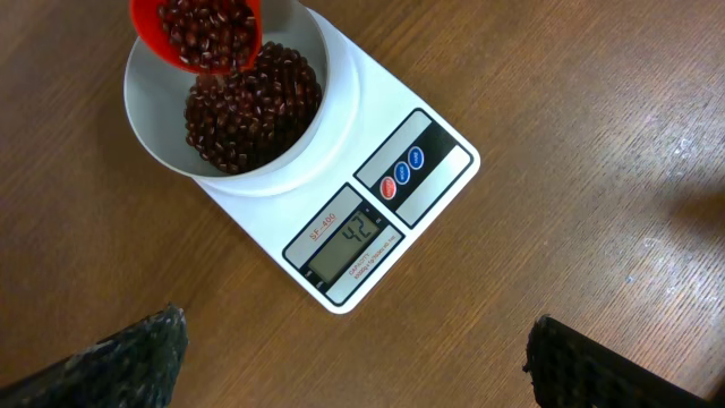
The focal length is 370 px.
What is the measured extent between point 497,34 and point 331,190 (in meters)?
0.181

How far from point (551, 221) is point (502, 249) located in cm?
4.1

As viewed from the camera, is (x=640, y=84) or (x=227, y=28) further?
(x=640, y=84)

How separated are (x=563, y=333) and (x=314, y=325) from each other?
20.7 cm

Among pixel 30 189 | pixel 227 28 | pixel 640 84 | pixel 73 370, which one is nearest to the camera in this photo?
pixel 73 370

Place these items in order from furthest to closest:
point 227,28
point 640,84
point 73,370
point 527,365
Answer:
point 640,84 > point 527,365 > point 227,28 > point 73,370

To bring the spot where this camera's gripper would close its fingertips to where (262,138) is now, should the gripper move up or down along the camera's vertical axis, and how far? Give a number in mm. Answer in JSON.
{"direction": "up", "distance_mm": 76}

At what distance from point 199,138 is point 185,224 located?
0.261 feet

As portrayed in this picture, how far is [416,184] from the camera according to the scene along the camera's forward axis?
0.843 ft

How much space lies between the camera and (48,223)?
11.58 inches

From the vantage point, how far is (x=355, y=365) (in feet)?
0.852

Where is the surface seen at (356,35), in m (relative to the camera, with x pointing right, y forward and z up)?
(-0.006, 0.296, 0.137)

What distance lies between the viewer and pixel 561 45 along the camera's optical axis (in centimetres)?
28.2

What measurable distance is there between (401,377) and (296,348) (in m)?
0.078

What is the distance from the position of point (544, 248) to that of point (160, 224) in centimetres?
29.0

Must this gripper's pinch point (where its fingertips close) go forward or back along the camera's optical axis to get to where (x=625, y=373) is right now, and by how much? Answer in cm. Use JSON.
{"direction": "back", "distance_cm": 2.9}

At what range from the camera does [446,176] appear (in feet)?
0.844

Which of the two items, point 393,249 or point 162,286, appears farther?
point 162,286

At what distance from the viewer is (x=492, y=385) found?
0.824 feet

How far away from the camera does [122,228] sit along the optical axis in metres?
0.288

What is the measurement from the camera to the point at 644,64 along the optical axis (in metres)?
0.275

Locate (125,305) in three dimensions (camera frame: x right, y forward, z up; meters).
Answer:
(-0.182, 0.279, -0.077)

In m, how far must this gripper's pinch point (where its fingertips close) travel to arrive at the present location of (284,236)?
0.167

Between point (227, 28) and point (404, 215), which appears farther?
point (404, 215)

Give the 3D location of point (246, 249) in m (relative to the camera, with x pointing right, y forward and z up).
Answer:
(-0.088, 0.278, -0.034)

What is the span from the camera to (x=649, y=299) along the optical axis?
0.252 metres

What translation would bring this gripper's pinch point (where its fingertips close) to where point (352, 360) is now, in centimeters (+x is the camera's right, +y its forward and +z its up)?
(-0.6, 16.5, -7.7)
